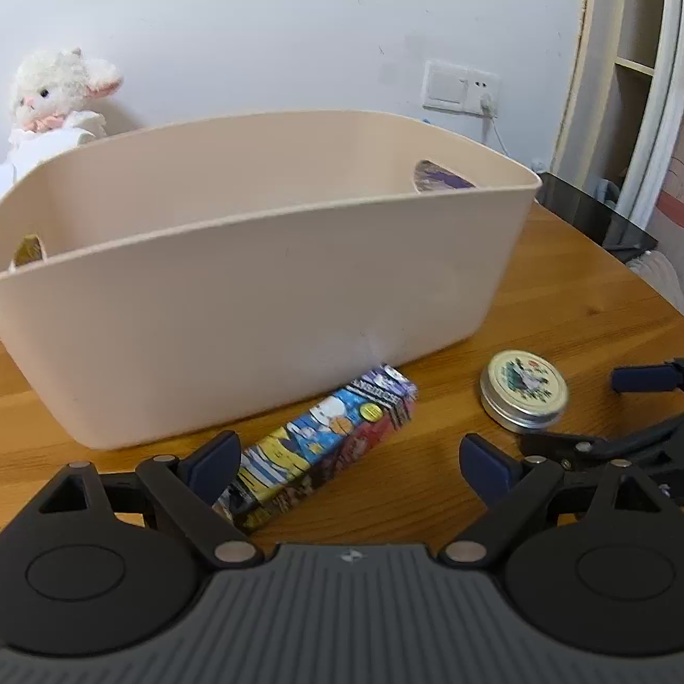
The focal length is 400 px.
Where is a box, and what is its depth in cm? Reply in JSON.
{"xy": [319, 446], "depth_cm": 16.7}
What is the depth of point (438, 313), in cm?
20.7
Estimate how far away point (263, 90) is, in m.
0.48
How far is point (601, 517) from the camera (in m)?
0.06
